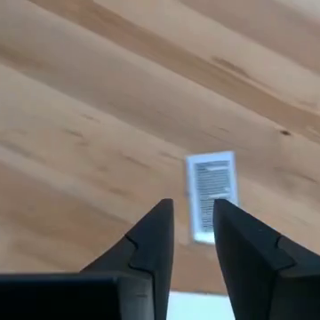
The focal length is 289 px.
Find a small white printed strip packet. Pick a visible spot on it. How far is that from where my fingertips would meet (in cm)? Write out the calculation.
Where the fingertips would meet: pixel (197, 208), depth ≈ 10.9 cm
Small white printed strip packet: pixel (211, 189), depth ≈ 19.9 cm
Ahead = object depth − fingertip depth = 19.9 − 10.9 = 9.0 cm
Right of the fingertips ≈ 1.9 cm
Down from the fingertips ≈ 0.2 cm
Distance = √(ahead² + right² + down²) = √(9.0² + 1.9² + 0.2²) = 9.2 cm
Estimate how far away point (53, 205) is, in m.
0.186
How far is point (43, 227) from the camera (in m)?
0.185
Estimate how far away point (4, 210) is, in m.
0.182
